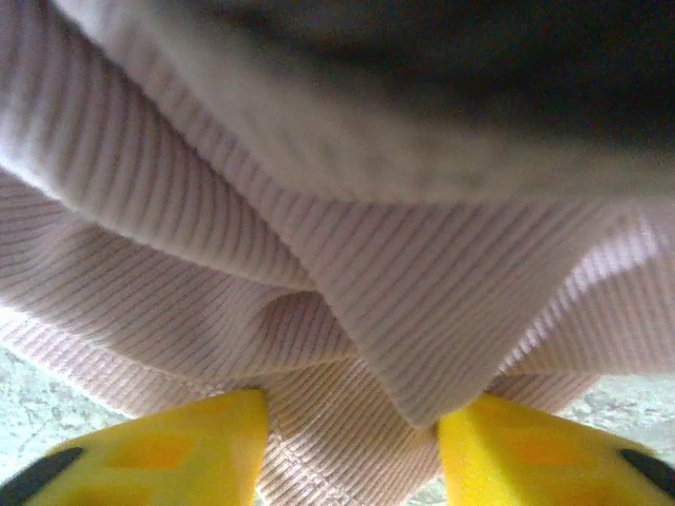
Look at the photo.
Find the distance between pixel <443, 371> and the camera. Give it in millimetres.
61

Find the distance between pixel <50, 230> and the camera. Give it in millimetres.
61

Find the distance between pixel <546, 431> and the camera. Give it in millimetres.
69

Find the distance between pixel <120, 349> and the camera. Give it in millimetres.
67

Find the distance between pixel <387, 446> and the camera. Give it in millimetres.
88

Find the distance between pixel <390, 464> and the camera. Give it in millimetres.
89

